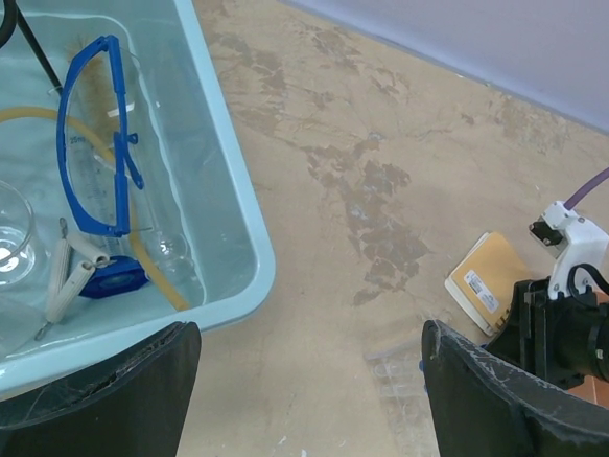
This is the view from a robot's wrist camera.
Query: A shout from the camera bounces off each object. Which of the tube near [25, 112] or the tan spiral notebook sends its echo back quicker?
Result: the tube
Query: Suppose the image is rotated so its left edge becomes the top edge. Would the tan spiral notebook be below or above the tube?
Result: below
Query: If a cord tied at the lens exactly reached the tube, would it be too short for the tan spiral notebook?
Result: yes
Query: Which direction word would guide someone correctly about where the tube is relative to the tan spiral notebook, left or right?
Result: left
